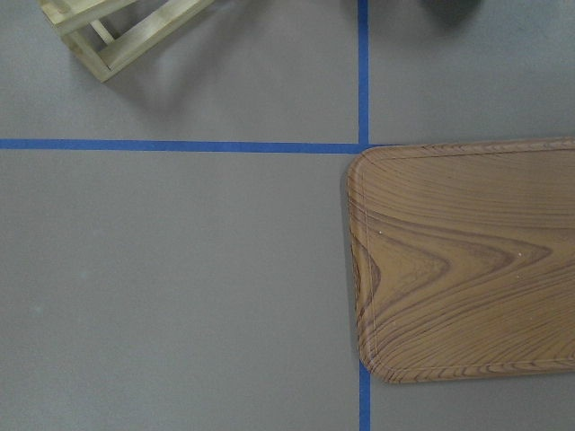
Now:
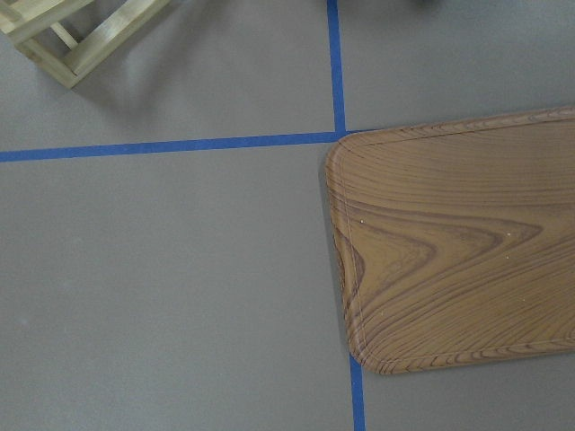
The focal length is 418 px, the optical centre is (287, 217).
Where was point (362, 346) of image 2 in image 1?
[373, 353]
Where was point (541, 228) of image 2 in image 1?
[550, 250]
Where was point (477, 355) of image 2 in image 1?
[484, 369]
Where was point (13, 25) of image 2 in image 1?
[62, 17]
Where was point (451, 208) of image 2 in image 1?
[466, 225]
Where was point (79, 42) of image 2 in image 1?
[116, 39]
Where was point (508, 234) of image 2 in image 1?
[520, 254]
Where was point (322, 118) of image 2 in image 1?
[347, 130]
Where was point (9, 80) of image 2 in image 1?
[42, 69]
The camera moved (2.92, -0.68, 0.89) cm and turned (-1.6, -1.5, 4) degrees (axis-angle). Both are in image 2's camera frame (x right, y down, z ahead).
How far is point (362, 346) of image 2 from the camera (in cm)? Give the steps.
Same point in image 1: (373, 353)
Lens distortion: small
With the camera's turn undone = (373, 353) rotated by (1.6, 1.5, -4) degrees = (393, 334)
Shift in x = 393 − 362 = 31 px
Pixels from centre = 393 − 287 = 106 px
Depth = (focal length × move right − pixels from centre × move ahead) ÷ shift = (418 × 2.92 − 106 × 0.89) ÷ 31 = (1220.56 − 94.34) ÷ 31 = 1126.22 ÷ 31 = 36.3 cm
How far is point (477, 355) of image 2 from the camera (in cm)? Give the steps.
Same point in image 1: (484, 369)
Lens distortion: small
With the camera's turn undone = (484, 369) rotated by (1.6, 1.5, -4) degrees = (505, 343)
Shift in x = 505 − 477 = 28 px
Pixels from centre = 505 − 287 = 218 px
Depth = (focal length × move right − pixels from centre × move ahead) ÷ shift = (418 × 2.92 − 218 × 0.89) ÷ 28 = (1220.56 − 194.02) ÷ 28 = 1026.54 ÷ 28 = 36.7 cm
